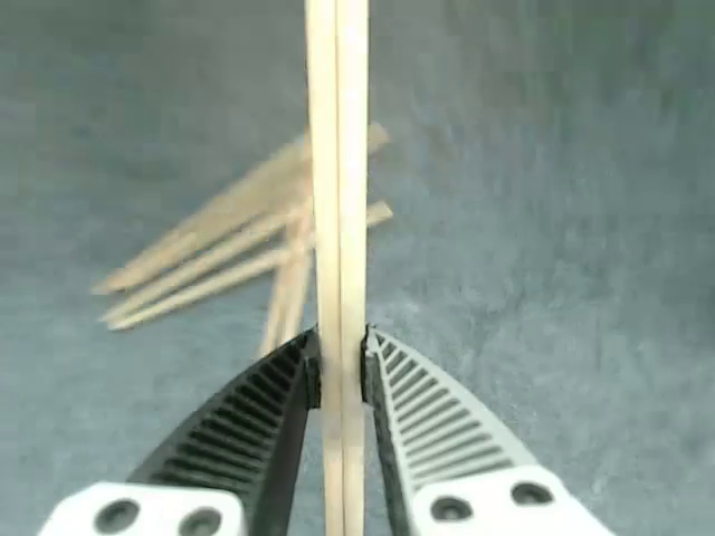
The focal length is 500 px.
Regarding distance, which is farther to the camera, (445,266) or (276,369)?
(445,266)

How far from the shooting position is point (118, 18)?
292mm

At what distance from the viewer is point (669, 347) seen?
24.0cm

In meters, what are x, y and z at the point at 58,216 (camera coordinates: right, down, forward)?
(-0.187, -0.033, 0.317)

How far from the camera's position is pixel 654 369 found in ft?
0.796

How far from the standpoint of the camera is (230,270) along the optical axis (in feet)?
0.959

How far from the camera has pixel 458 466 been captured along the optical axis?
0.083 metres

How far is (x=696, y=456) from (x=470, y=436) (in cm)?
21.5

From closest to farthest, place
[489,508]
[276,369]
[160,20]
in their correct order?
[489,508] < [276,369] < [160,20]

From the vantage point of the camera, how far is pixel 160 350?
1.007 feet

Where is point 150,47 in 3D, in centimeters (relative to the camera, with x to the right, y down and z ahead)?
(-11.8, -12.6, 29.0)

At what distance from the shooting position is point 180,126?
0.291m

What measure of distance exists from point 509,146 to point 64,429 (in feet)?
1.051

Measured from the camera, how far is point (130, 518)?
7.3 cm

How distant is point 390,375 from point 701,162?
8.11 inches

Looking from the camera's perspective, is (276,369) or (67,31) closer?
(276,369)

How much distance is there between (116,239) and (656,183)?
0.971 ft

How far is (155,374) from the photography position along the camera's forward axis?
0.308m

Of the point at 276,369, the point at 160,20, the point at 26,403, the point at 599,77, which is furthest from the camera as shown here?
the point at 26,403

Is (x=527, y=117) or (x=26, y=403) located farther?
(x=26, y=403)

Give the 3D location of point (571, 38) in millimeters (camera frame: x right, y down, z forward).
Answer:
(101, -108, 239)

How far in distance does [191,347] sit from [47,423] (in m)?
0.119

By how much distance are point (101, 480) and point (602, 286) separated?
318 mm
